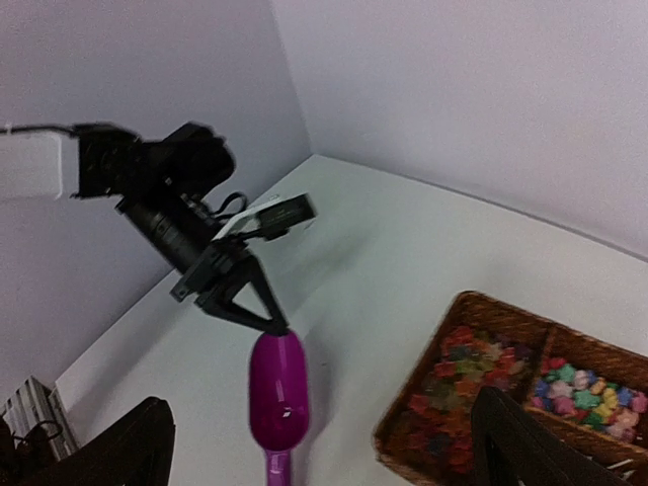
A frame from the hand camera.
Operator: What forward advance puts the fingertips level with the woven basket near (478, 311) (centimetres)?
Robot: The woven basket near (478, 311): 21.9 cm.
Operator: How much lateral travel brings the tool tip in line with the magenta scoop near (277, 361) (centimetres)?
Robot: My estimate is 3.8 cm left.
Operator: Give me the depth of the magenta scoop. Report lengths in centimetres.
Robot: Looks like 34.6 cm.
